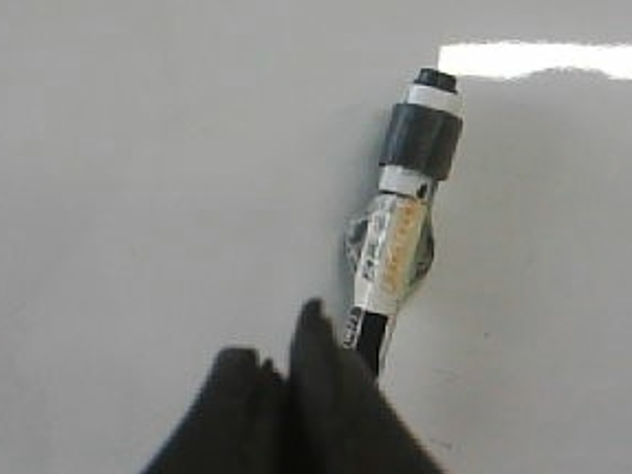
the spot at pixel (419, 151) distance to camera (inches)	13.6
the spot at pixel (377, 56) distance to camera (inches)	14.5
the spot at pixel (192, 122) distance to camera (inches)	14.7
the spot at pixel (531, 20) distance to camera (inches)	14.4
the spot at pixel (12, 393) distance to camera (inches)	15.2
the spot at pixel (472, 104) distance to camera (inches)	14.5
